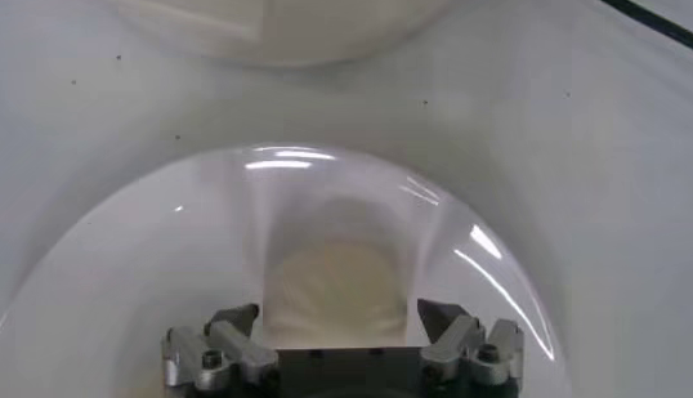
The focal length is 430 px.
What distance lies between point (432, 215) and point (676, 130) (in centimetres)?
18.6

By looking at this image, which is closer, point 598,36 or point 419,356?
point 419,356

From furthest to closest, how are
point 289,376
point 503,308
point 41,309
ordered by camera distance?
1. point 503,308
2. point 41,309
3. point 289,376

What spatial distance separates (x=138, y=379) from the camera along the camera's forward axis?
228 millimetres

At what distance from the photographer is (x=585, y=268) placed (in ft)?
0.900

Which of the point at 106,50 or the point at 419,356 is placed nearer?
the point at 419,356

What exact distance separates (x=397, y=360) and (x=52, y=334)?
0.187 meters

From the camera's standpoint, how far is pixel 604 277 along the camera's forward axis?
0.903 feet

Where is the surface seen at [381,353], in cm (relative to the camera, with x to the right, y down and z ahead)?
(1.3, 5.9, 16.0)

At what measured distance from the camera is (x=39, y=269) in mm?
212

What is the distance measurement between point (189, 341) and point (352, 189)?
12.3cm

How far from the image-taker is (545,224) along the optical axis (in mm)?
275

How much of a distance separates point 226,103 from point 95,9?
0.099 meters

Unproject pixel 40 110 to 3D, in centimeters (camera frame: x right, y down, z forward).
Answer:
(-18.4, -5.3, 24.8)

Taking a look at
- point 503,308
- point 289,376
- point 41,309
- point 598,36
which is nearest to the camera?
point 289,376

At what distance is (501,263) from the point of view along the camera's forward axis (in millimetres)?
251

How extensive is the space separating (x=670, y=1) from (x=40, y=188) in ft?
1.400

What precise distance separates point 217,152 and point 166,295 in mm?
86

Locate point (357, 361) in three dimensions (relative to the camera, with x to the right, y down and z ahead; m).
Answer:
(0.004, 0.060, 0.155)

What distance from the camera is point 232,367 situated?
0.146 metres

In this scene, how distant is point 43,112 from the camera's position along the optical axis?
0.248 m

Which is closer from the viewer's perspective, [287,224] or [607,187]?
[287,224]

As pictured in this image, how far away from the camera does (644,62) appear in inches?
11.71
